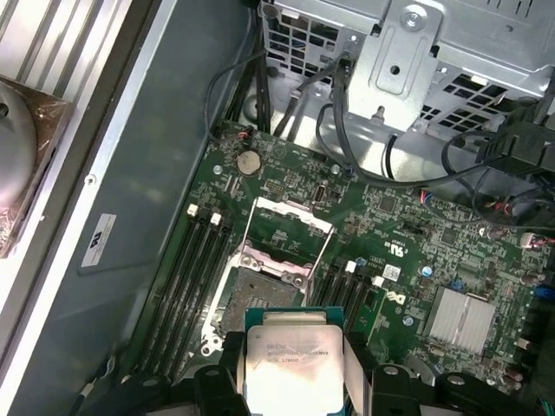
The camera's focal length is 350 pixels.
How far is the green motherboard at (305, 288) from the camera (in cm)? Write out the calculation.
True size ≈ 30.3 cm
Edge pixels: (169, 243), (514, 358)
Apparent size = √((514 - 169)² + (358 - 243)²) = 364 px
Distance = focal length · true size / apparent size = 350 · 30.3 / 364 = 29.1 cm
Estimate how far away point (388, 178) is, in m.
0.302
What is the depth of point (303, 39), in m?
0.253
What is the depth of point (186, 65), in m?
0.200
